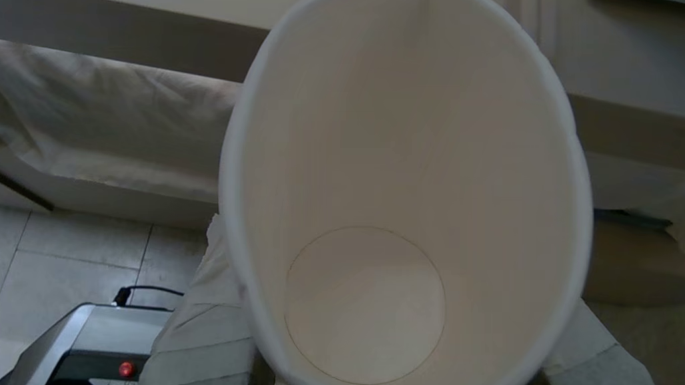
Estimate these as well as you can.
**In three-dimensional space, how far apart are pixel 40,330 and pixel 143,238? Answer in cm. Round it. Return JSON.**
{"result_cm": 34}

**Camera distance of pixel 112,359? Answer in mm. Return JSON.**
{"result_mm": 844}

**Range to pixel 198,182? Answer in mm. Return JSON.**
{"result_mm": 815}

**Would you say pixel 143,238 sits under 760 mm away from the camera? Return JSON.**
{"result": false}

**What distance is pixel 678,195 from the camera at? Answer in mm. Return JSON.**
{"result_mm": 737}

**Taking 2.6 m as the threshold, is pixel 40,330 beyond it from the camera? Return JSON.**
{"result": false}

